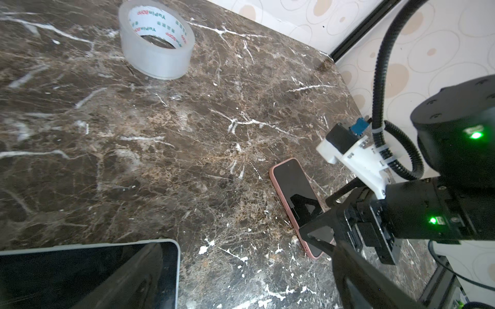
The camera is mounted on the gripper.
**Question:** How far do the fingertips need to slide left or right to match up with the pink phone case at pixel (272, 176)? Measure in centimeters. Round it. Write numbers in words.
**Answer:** Right by five centimetres

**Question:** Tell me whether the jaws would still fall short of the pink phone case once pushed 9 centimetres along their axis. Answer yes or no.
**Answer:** Yes

